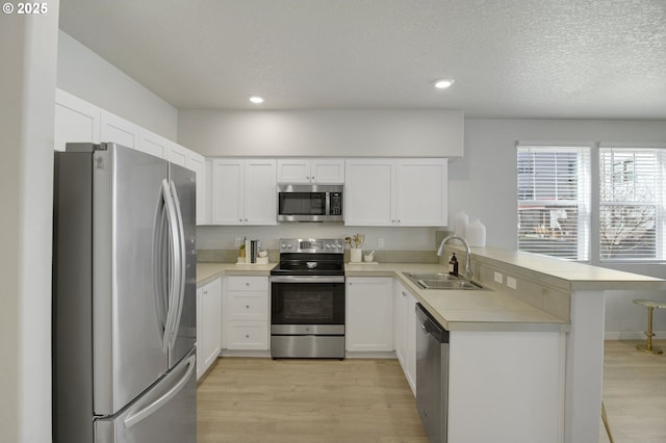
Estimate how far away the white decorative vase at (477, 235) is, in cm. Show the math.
Edges: (476, 218), (476, 247)
True size ≈ 28.4 cm
Apparent size = 247 - 218 = 29 px
Focal length ≈ 330 px
Distance = focal length * true size / apparent size = 330 * 28.4 / 29 = 323.2 cm
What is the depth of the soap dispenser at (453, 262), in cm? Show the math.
Edges: (453, 252), (453, 275)
True size ≈ 22.1 cm
Apparent size = 275 - 252 = 23 px
Distance = focal length * true size / apparent size = 330 * 22.1 / 23 = 317.1 cm
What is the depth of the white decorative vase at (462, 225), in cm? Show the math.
Edges: (464, 211), (458, 235)
True size ≈ 26.7 cm
Apparent size = sqrt((464 - 458)^2 + (235 - 211)^2) = 25 px
Distance = focal length * true size / apparent size = 330 * 26.7 / 25 = 352.4 cm
